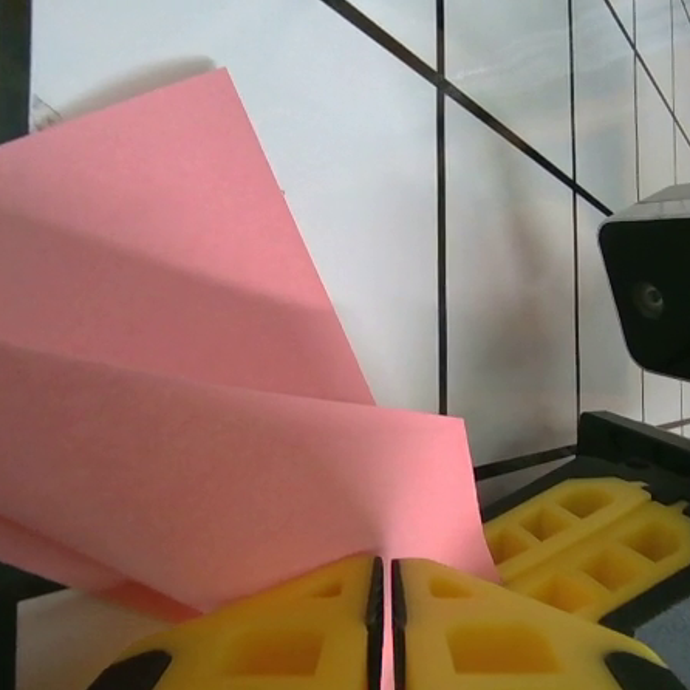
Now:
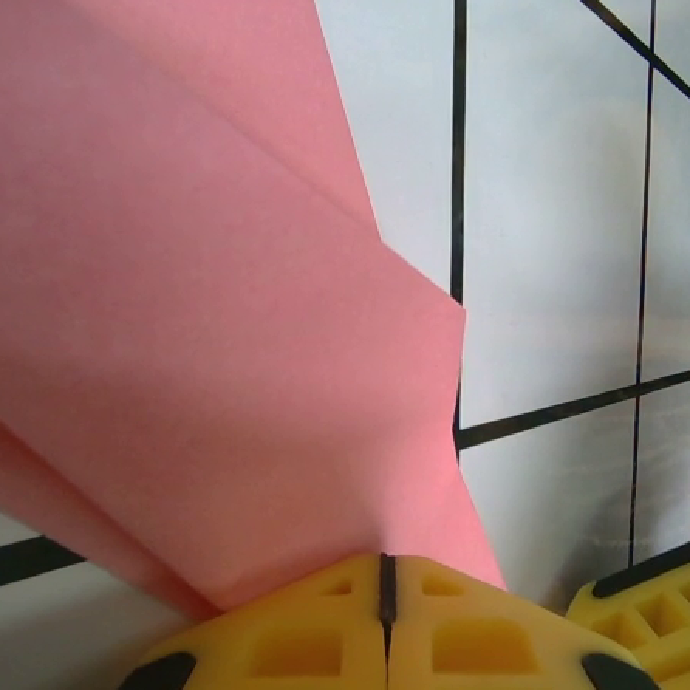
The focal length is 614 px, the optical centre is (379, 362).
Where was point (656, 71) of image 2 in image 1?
[579, 196]
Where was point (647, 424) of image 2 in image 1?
hidden
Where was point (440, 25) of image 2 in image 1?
[428, 176]
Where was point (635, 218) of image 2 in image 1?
[568, 309]
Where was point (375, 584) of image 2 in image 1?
on the gripper
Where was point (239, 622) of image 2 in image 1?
on the gripper
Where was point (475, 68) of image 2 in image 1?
[451, 204]
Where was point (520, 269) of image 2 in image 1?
[486, 350]
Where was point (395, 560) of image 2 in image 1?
on the gripper
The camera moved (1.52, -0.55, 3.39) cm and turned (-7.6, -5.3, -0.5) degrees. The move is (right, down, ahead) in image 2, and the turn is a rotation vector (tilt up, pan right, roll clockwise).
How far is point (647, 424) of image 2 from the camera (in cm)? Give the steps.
In image 1: hidden, so can't triangulate
Estimated depth ≈ 19.9 cm
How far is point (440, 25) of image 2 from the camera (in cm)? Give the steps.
In image 1: (428, 176)
Lens distortion: small
Without the rotation = (428, 176) rotated by (7.6, 5.3, 0.5) degrees = (492, 80)
Disparity in y = 80 - 25 = 55 px
Pixels from centre = 80 - 362 = -282 px
Depth = (focal length × move down - pixels from centre × move ahead) / disparity = (614 × (-0.55) - (-282) × 3.39) / 55 = (-337.7 - (-955.98)) / 55 = 618.28 / 55 = 11.2 cm
